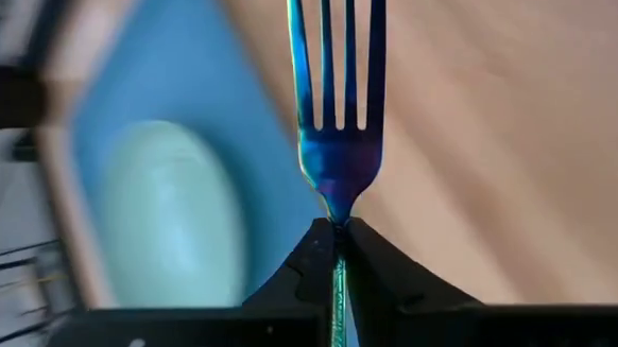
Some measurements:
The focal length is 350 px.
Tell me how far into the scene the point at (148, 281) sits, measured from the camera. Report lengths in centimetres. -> 42.3 cm
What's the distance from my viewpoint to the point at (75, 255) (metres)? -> 0.550 m
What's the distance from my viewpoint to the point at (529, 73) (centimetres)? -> 19.4 cm
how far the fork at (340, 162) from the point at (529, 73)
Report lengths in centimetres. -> 15.9 cm
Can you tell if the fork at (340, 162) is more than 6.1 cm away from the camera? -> yes
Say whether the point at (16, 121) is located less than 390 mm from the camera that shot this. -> no
